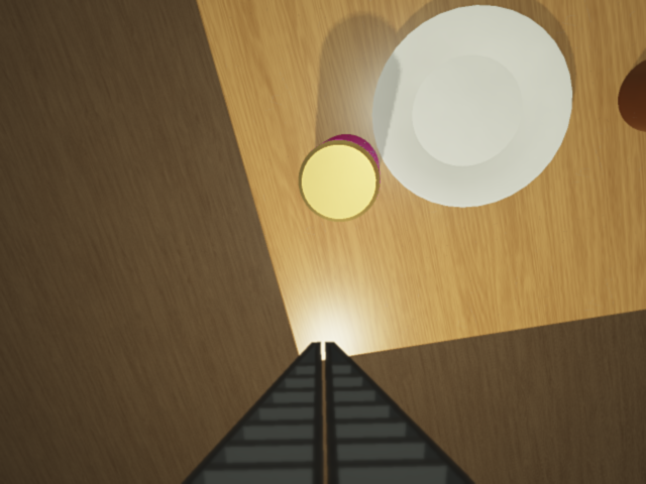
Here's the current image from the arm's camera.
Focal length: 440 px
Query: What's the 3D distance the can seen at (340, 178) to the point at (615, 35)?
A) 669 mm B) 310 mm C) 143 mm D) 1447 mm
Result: B)
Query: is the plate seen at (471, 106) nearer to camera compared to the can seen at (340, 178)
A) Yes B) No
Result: B)
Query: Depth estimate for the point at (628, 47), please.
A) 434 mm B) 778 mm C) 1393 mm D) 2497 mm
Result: A)
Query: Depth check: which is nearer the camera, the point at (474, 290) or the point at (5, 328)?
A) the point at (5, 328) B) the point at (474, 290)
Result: B)
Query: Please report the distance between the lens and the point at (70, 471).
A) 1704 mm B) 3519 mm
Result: A)
